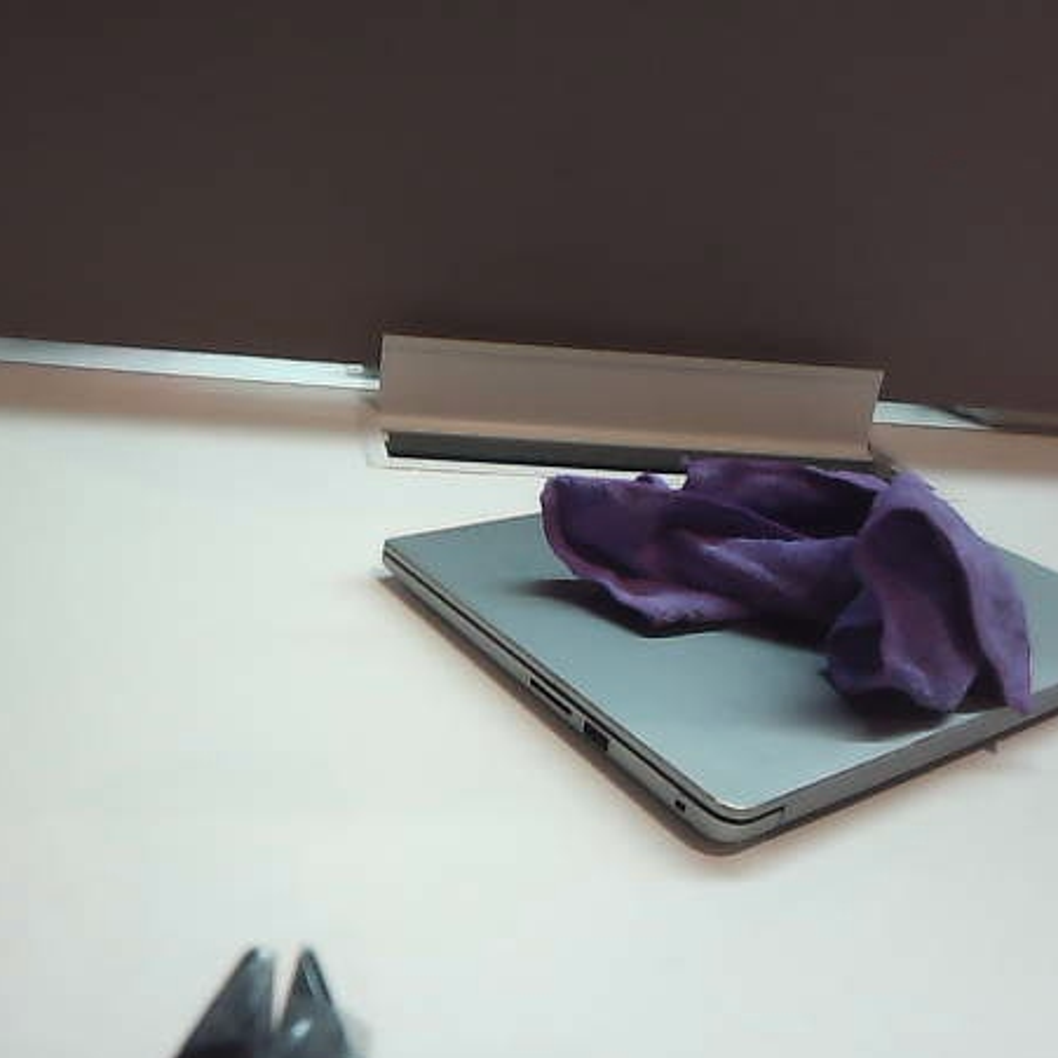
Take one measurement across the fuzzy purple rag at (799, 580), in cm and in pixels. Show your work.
Physical span ≈ 19.5 cm
Edge pixels: (560, 557), (1022, 602)
Apparent span = √((1022 − 560)² + (602 − 557)²) = 464 px
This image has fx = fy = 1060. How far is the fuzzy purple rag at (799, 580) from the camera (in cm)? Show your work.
Distance from the camera = focal length × physical span ÷ apparent span = 1060 × 19.5 ÷ 464 = 44.5 cm
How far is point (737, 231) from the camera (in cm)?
74.5
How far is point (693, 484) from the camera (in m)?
0.484
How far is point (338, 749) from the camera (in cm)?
39.8
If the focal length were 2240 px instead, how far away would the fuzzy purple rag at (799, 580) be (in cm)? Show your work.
Distance from the camera = focal length × physical span ÷ apparent span = 2240 × 19.5 ÷ 464 = 94.1 cm
